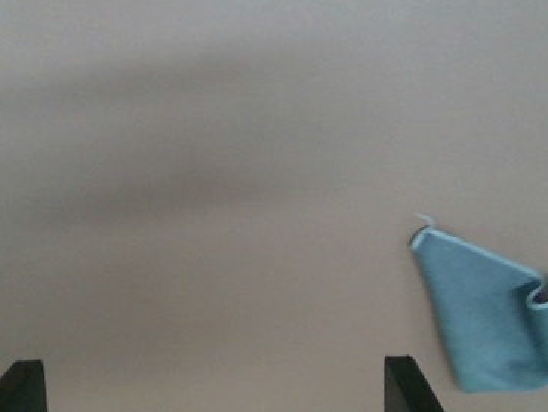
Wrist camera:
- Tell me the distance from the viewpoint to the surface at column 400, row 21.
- 48.9 cm
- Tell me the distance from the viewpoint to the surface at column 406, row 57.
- 50.0 cm
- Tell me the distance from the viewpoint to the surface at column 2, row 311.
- 58.1 cm
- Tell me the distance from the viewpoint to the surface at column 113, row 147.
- 52.4 cm
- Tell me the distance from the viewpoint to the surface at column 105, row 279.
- 57.1 cm
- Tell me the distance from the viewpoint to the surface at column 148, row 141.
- 52.2 cm
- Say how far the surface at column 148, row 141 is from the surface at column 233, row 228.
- 11.5 cm
